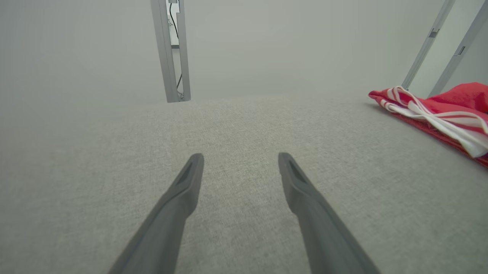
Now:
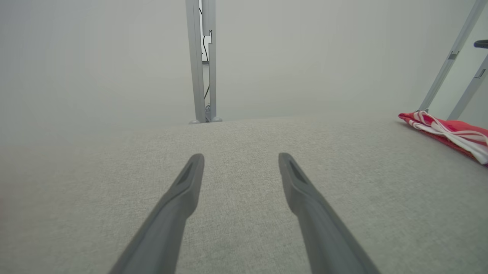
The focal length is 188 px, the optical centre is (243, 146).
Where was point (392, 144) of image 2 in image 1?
[386, 119]
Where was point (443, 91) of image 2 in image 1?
[423, 71]
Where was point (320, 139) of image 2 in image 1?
[306, 114]
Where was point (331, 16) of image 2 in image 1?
out of view
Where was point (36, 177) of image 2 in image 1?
out of view
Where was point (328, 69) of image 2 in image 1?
[310, 45]
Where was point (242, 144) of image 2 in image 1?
[213, 123]
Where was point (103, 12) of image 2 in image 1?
out of view
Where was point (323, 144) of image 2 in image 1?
[310, 120]
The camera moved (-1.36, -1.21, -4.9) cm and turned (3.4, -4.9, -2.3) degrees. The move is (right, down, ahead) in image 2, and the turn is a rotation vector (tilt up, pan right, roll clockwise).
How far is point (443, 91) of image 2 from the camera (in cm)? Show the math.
In image 1: (423, 71)
Lens distortion: too large to triangulate
Depth ≈ 78.3 cm
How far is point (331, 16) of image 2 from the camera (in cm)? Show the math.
In image 1: out of view, so can't triangulate
Depth ≈ 54.5 cm
